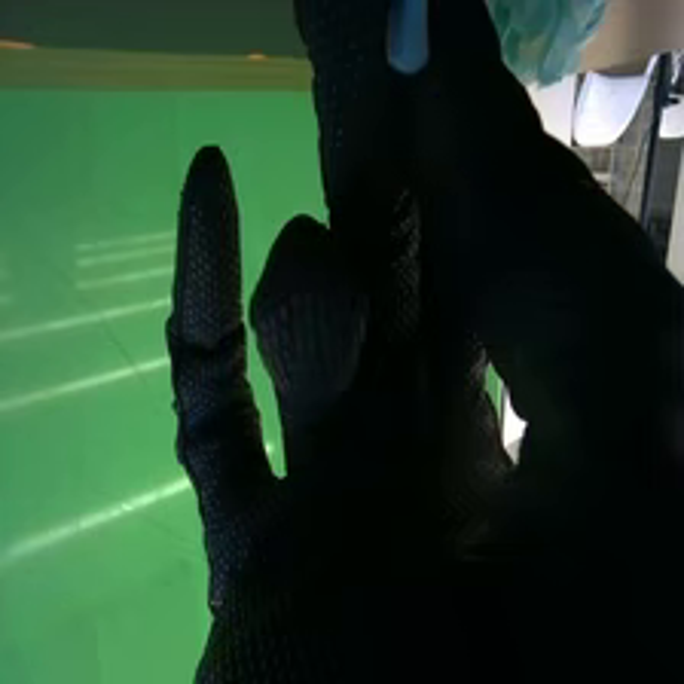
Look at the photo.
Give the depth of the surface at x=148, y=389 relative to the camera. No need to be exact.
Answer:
around 71 cm
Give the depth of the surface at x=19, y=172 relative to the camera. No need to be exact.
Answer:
around 59 cm
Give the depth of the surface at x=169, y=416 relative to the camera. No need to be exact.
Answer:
around 74 cm
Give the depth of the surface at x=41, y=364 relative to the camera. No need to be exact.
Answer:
around 64 cm
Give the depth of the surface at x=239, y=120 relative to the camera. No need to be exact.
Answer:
around 73 cm
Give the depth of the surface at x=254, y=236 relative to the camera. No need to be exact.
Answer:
around 77 cm
